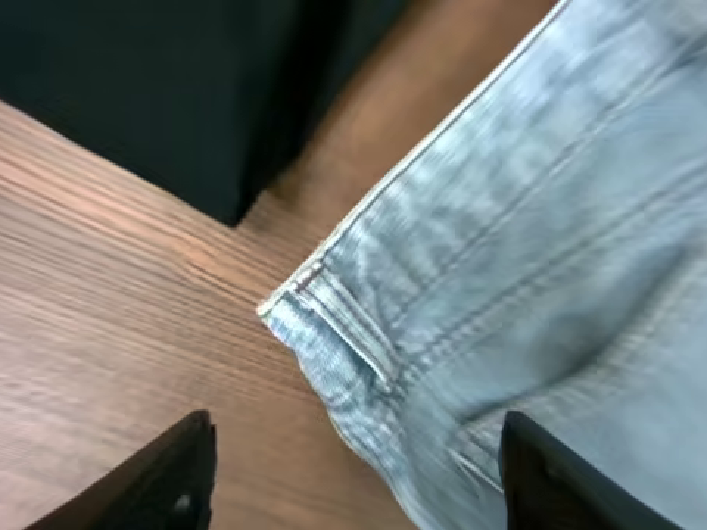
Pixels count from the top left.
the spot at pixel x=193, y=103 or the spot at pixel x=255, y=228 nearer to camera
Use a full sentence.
The nearer to the camera, of the spot at pixel x=193, y=103 and the spot at pixel x=255, y=228, is the spot at pixel x=193, y=103.
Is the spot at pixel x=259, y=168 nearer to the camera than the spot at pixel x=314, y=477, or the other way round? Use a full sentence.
Between the spot at pixel x=314, y=477 and the spot at pixel x=259, y=168, the lens is nearest to the spot at pixel x=259, y=168.
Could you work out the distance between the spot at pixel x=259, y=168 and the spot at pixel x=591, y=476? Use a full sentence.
The distance separating the spot at pixel x=259, y=168 and the spot at pixel x=591, y=476 is roughly 0.11 meters.
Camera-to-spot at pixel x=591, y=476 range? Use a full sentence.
The spot at pixel x=591, y=476 has a depth from the camera of 0.07 meters.
